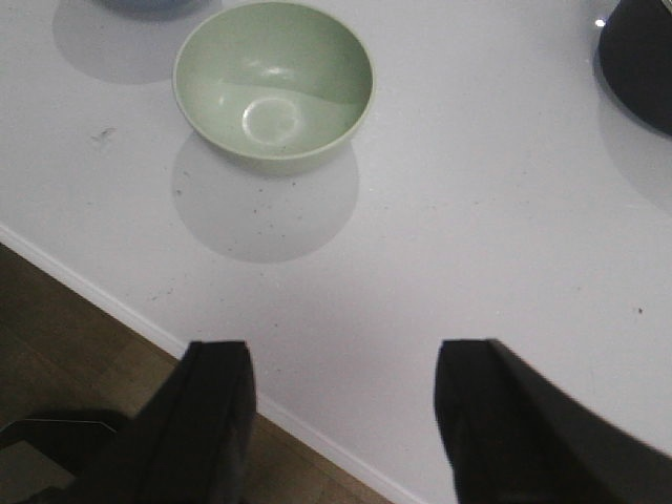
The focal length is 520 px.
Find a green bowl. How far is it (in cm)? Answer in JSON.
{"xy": [274, 78], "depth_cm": 40.8}
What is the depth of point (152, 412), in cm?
8.8
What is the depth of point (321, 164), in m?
0.35
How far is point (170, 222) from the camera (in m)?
0.36
